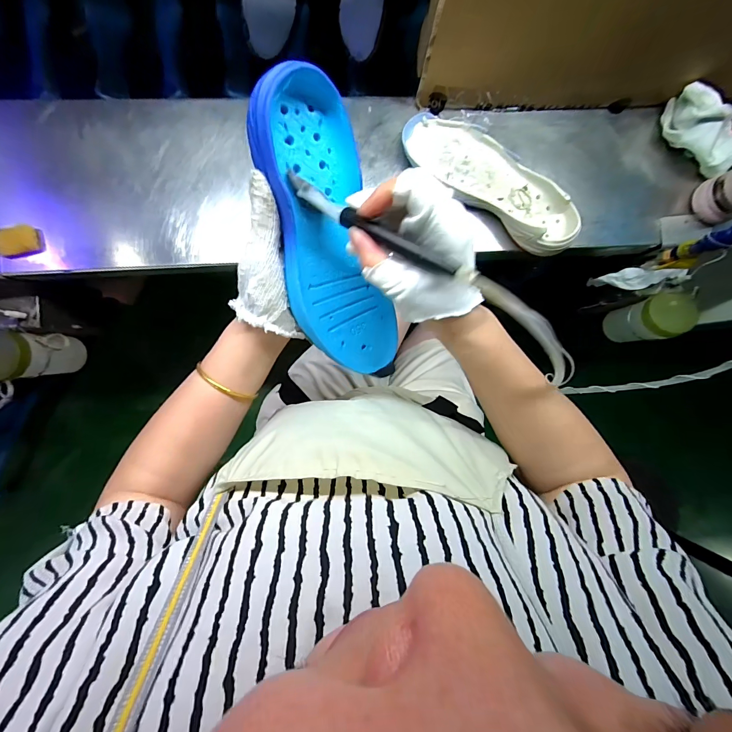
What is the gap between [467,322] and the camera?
272 mm

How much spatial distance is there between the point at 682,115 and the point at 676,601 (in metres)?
0.667

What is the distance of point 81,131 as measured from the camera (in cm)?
50.3

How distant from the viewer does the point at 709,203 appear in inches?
21.42

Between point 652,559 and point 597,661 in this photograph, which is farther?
point 652,559

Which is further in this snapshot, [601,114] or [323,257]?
[601,114]

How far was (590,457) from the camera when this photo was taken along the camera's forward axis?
0.297 meters

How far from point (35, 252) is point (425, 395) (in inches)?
23.02

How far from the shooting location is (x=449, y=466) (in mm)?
252

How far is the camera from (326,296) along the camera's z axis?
0.324 meters

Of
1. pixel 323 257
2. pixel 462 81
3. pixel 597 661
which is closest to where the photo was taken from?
pixel 597 661

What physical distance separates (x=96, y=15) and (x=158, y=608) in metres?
0.805

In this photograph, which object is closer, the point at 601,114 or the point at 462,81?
the point at 462,81

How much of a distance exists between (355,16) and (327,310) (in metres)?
0.509

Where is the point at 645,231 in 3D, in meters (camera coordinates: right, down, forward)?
(0.440, -0.212, 0.565)

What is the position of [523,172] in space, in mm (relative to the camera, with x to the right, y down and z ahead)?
(230, -283, 525)

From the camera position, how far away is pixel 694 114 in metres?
0.512

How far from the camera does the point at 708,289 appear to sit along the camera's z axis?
87.8 cm

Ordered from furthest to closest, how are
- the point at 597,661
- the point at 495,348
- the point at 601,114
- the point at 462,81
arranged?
the point at 601,114
the point at 462,81
the point at 495,348
the point at 597,661

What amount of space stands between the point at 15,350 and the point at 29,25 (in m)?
0.497

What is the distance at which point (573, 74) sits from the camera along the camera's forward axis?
498 mm

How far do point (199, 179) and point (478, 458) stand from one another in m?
0.524

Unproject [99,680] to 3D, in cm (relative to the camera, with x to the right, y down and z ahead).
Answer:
(-11.1, 13.2, 15.0)
